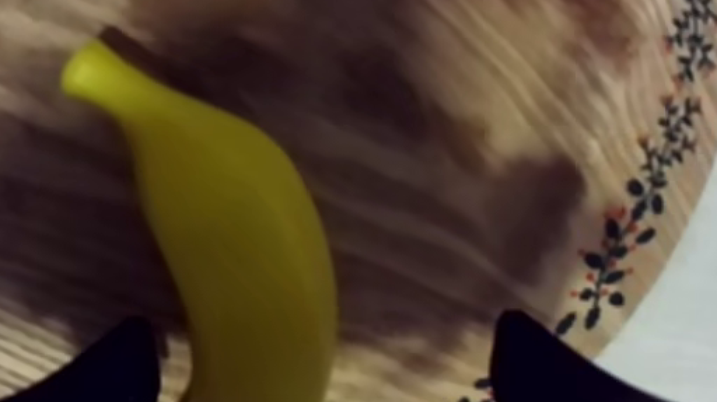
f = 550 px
How far off is the banana located at column 237, row 271 from whoever took this picture in mm?
around 96 mm
depth of the board located at column 490, row 130
(Unit: mm)
around 126 mm
does the spot at pixel column 104, row 258 exceed 200 mm in distance from the camera
Answer yes or no.
no
distance from the banana located at column 237, row 271 to the spot at pixel column 558, row 306 in mm?
around 98 mm
Between the spot at pixel column 558, row 306 and the spot at pixel column 321, row 80, which is further from where the shot was taken?
the spot at pixel column 558, row 306
how far is the board located at column 490, row 130 from the spot at pixel column 364, row 222 in real life
(Unit: mm)
around 37 mm
Checking: how far is the spot at pixel column 588, row 165 from my camera right now in mm?
around 133 mm
